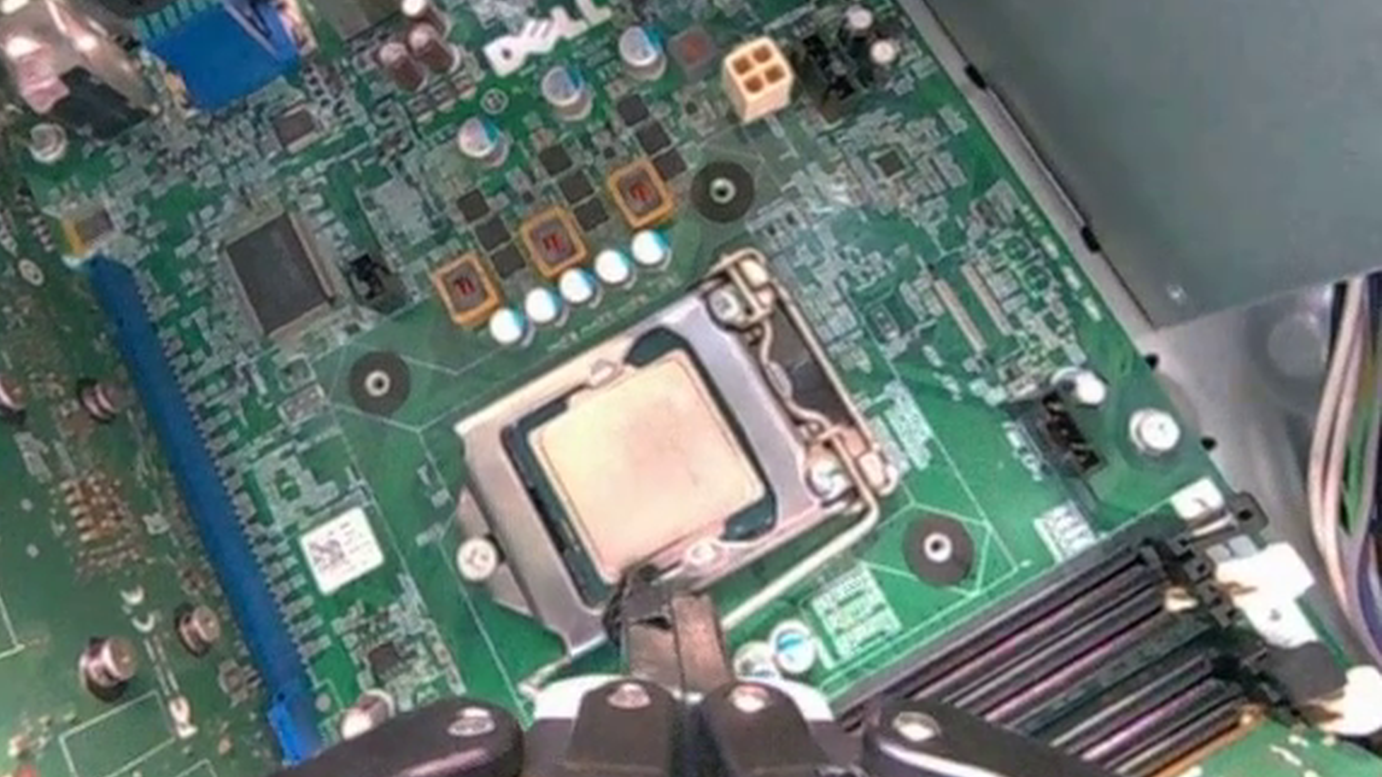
Prompt: Relative to the metal socket bracket at (816, 409), how far left/right, up/down and forward/back is the cpu at (642, 466), using the camera's directions?
a) right: 3.2 centimetres, down: 1.0 centimetres, back: 0.4 centimetres
b) left: 3.2 centimetres, down: 1.0 centimetres, back: 0.4 centimetres
Response: b

Prompt: Would the cpu at (642, 466) be narrow enough for fingers opened to 2 centimetres?
a) Yes
b) No
Response: b

